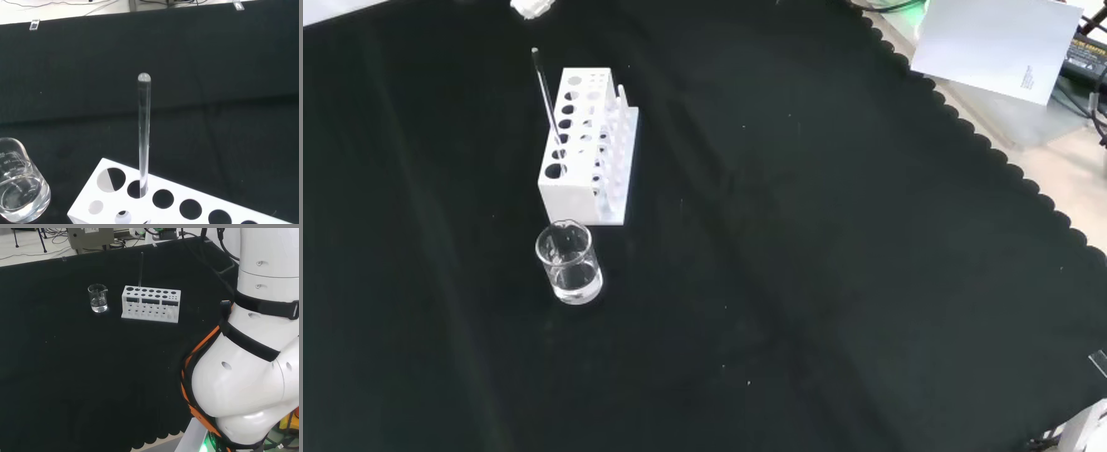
more remote of the spot at pixel (101, 7) and the spot at pixel (10, 142): The spot at pixel (101, 7)
the spot at pixel (62, 109) camera distance: 19.6 inches
the spot at pixel (108, 45) camera depth: 24.5 inches
farther-by the spot at pixel (133, 45) vs the spot at pixel (156, 122): 5.9 inches
dist the spot at pixel (62, 109) to the spot at pixel (156, 122): 6.6 inches
the spot at pixel (108, 10) z-depth: 86.8 inches
range the spot at pixel (108, 45) to the spot at pixel (10, 142): 13.5 inches
